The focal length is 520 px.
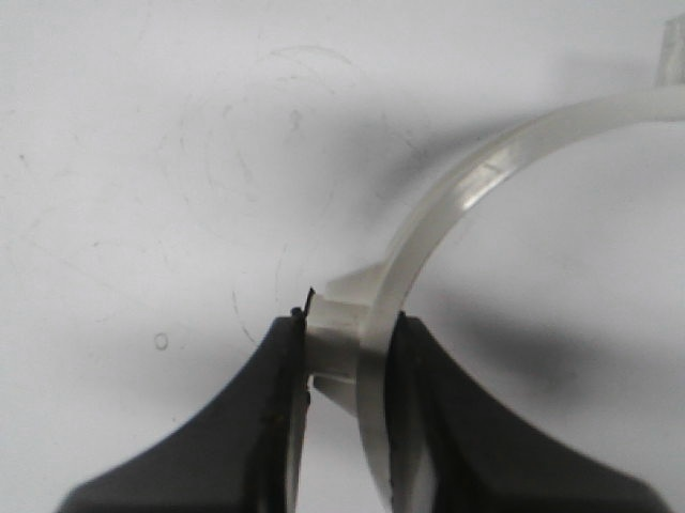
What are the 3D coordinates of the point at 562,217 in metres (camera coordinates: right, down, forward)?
(0.066, -0.005, 0.160)

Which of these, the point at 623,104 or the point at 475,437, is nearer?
the point at 475,437

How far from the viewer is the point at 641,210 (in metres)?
0.158

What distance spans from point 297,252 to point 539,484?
11.4 centimetres

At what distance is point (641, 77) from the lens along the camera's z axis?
154 millimetres

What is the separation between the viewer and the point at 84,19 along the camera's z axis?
0.164m

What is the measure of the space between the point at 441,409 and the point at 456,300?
8.7 centimetres

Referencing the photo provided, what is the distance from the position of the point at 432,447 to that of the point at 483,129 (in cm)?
10.7

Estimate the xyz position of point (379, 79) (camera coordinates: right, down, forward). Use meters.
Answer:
(0.011, -0.046, 0.159)

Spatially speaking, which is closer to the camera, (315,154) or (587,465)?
(587,465)

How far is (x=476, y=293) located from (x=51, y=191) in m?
0.139

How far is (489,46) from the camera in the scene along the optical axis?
0.512 ft

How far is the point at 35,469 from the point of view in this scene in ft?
0.592

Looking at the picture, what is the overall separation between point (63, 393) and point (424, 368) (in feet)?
0.452

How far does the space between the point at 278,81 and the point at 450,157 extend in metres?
0.057

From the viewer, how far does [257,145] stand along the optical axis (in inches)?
6.46

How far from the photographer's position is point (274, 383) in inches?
3.53

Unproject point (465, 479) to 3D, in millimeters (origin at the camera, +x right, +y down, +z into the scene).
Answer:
(15, 30, 65)

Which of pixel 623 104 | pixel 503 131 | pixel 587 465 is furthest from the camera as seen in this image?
pixel 503 131

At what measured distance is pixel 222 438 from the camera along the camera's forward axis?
71 mm

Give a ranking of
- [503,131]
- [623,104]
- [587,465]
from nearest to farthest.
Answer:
1. [587,465]
2. [623,104]
3. [503,131]

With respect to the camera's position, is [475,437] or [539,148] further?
[539,148]

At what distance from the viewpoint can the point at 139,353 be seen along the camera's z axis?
17.3 centimetres
